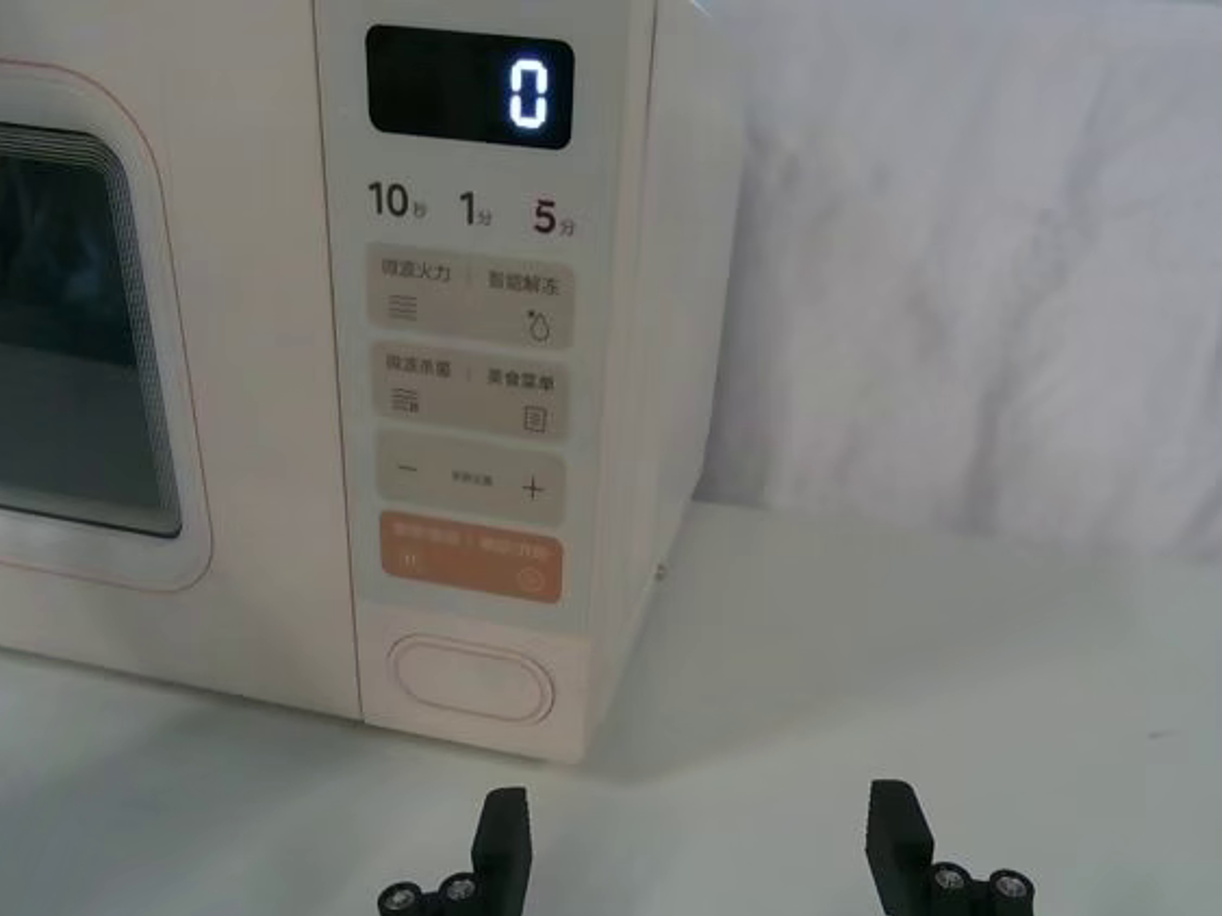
A string stretched from the orange key located at (469, 561) to the button located at (469, 680) would measure 1.8 inches.
Based on the photo, the length of the orange key located at (469, 561) is estimated at 2.3 inches.
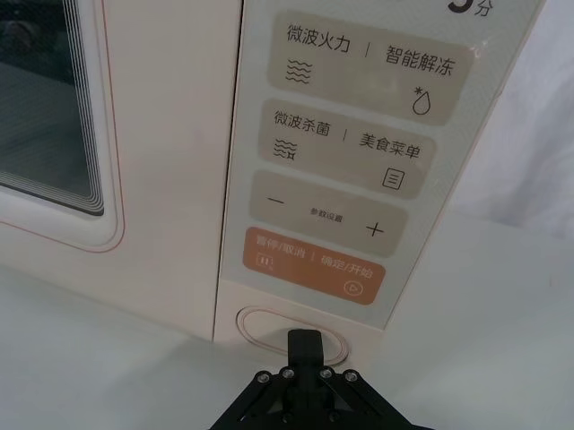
A string stretched from the orange rectangular key located at (311, 277) to the wide cream pill-shaped button located at (269, 326) would measure 1.6 inches.
Based on the photo, the length of the orange rectangular key located at (311, 277) is estimated at 2.3 inches.
